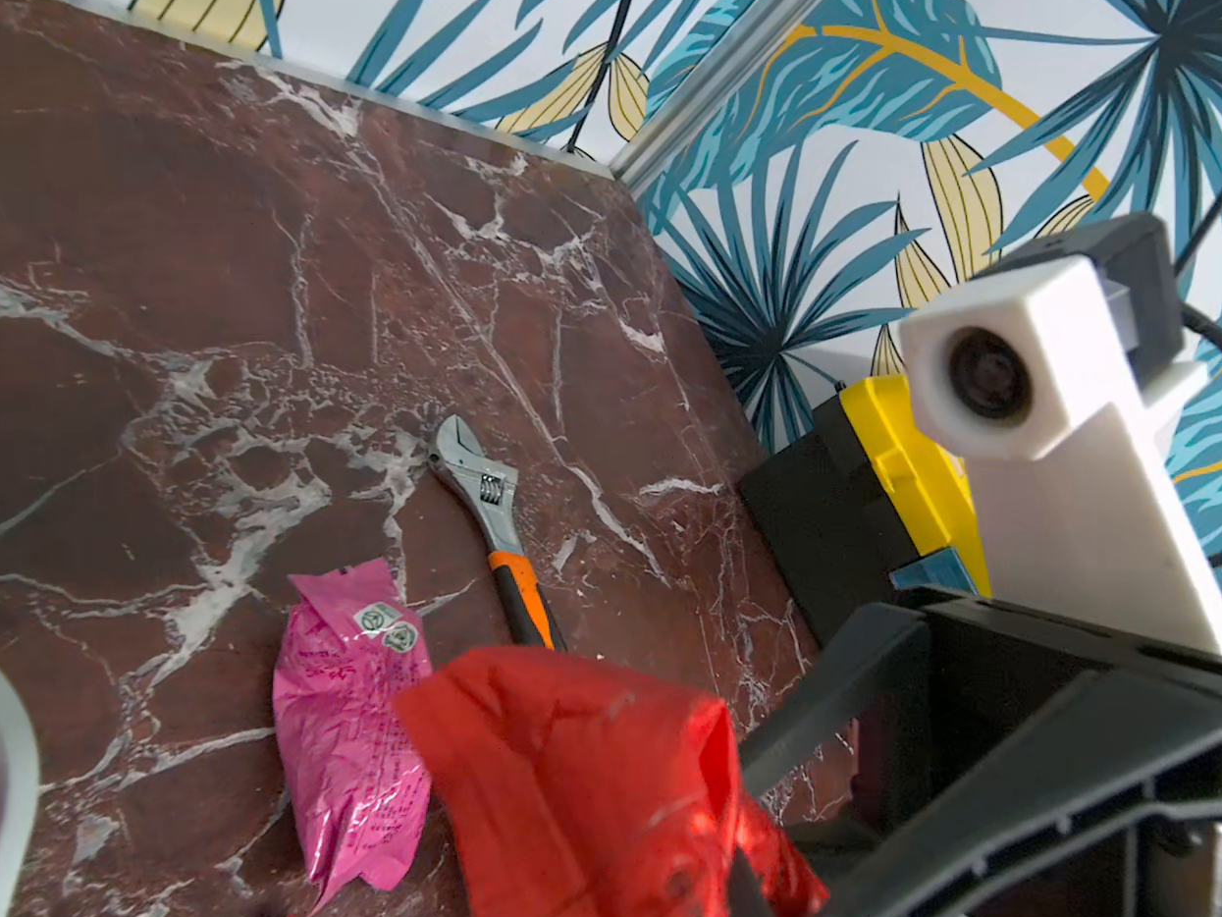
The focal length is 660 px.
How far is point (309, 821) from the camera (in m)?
0.233
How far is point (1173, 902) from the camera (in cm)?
11.2
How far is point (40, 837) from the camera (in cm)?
20.6
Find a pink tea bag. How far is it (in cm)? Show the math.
Position in the image: (353, 655)
Opposite edges: (328, 573), (392, 887)
Apparent size = sqrt((392 - 328)^2 + (887 - 573)^2) = 320 px
Actual size ≈ 12.2 cm
Distance from the camera = focal length * actual size / apparent size = 660 * 12.2 / 320 = 25.2 cm
